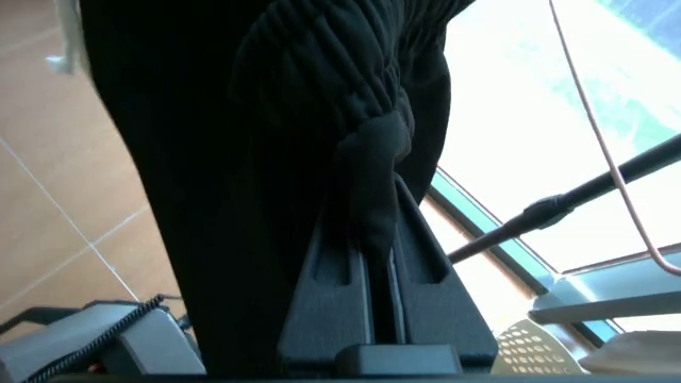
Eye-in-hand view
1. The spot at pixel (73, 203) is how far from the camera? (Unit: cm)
Around 103.3 cm
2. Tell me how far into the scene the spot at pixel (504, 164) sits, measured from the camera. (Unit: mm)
Around 1242 mm
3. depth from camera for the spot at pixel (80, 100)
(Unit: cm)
Around 116.6 cm
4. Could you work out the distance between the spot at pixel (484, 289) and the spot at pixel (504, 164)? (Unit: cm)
Around 45.6 cm
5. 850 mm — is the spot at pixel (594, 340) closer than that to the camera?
No
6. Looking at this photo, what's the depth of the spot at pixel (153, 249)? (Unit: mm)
Around 1034 mm
